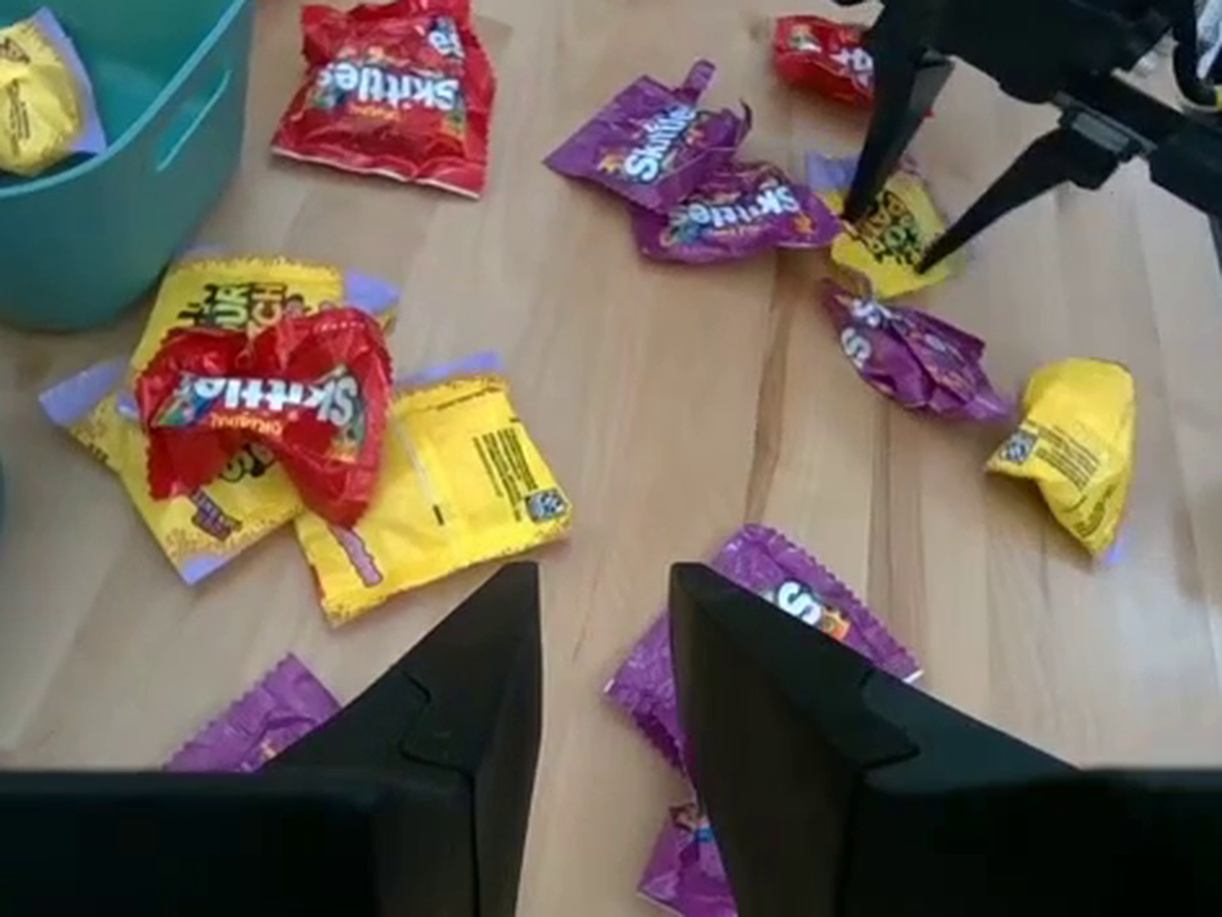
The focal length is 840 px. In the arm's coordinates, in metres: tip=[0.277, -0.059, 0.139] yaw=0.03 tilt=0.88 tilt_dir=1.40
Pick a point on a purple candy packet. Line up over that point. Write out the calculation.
Purple candy packet: pixel (912, 356)
Where the gripper would land: (455, 778)
Gap right in the image: about 0.168 m
Gap up in the image: about 0.157 m
Image right, in the arm's axes = (cos(yaw), sin(yaw)) = (cos(0.03), sin(0.03)) = (1.000, 0.030)
Image up, in the arm's axes = (-sin(yaw), cos(yaw)) = (-0.030, 1.000)
Move = gap right * image right + gap up * image up = 0.168 * (1.000, 0.030) + 0.157 * (-0.030, 1.000) = (0.163, 0.162) m
New position = tip + move = (0.277, -0.059) + (0.163, 0.162) = (0.440, 0.103) m
Length of the move = sqrt(0.163^2 + 0.162^2) = 0.230 m
Lined up before moving (within 0.02 m)? 0.230 >= 0.02, so no
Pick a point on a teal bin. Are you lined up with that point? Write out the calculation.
Teal bin: pixel (50, 244)
Where the gripper would land: (455, 778)
Gap right in the image: about -0.123 m
Gap up in the image: about 0.122 m
Image right, in the arm's axes = (cos(yaw), sin(yaw)) = (cos(0.03), sin(0.03)) = (1.000, 0.030)
Image up, in the arm's axes = (-sin(yaw), cos(yaw)) = (-0.030, 1.000)
Move = gap right * image right + gap up * image up = -0.123 * (1.000, 0.030) + 0.122 * (-0.030, 1.000) = (-0.127, 0.118) m
New position = tip + move = (0.277, -0.059) + (-0.127, 0.118) = (0.150, 0.059) m
Length of the move = sqrt((-0.127)^2 + 0.118^2) = 0.173 m
Lined up (within 0.02 m)? 0.173 >= 0.02, so no
